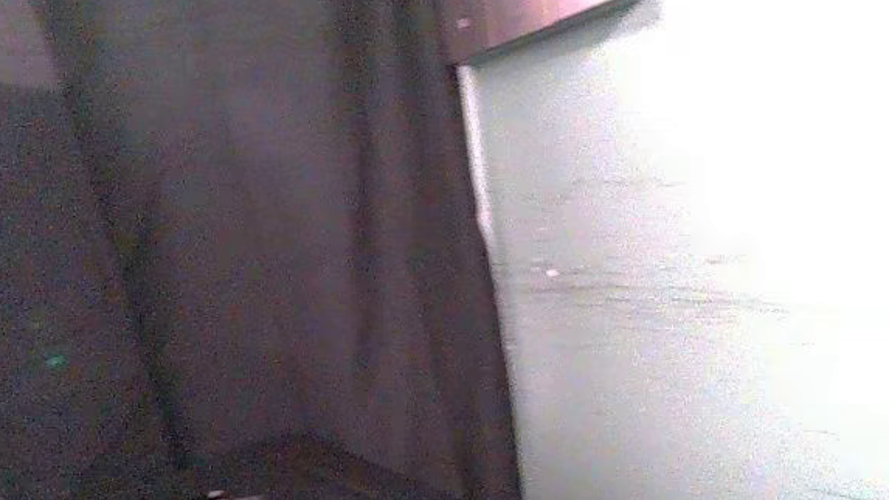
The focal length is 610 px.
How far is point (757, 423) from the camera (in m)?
0.670
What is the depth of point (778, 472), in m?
0.667
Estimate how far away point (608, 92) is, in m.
0.706
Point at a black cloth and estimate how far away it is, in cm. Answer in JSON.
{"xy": [266, 111], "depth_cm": 79.4}
